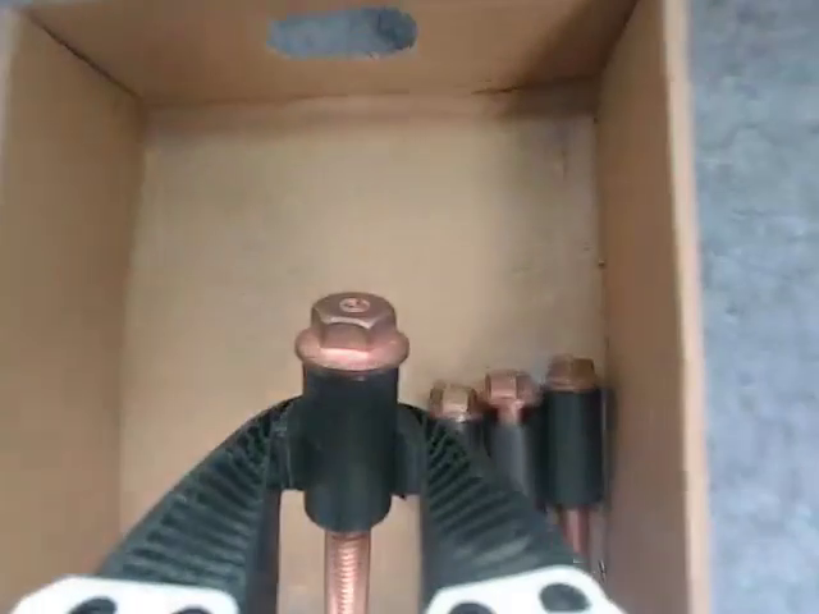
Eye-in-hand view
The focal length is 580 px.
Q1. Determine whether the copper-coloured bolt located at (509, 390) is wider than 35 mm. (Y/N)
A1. N

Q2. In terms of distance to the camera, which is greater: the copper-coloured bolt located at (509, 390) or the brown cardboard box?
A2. The brown cardboard box

